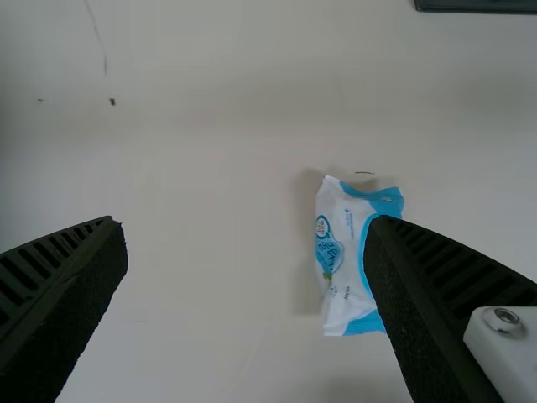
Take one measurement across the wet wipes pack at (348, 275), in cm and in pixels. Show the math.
Real span ≈ 12.9 cm
Edge pixels: (340, 335), (361, 193)
Span in the image = √((361 - 340)² + (335 - 193)²) = 144 px
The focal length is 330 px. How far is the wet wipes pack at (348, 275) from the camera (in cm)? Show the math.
Depth = focal length × real span / span in the image = 330 × 12.9 / 144 = 29.6 cm
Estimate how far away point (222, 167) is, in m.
0.315
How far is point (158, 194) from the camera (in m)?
0.296
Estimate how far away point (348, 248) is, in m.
0.283
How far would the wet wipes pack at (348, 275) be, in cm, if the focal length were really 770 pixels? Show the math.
Depth = focal length × real span / span in the image = 770 × 12.9 / 144 = 69.0 cm
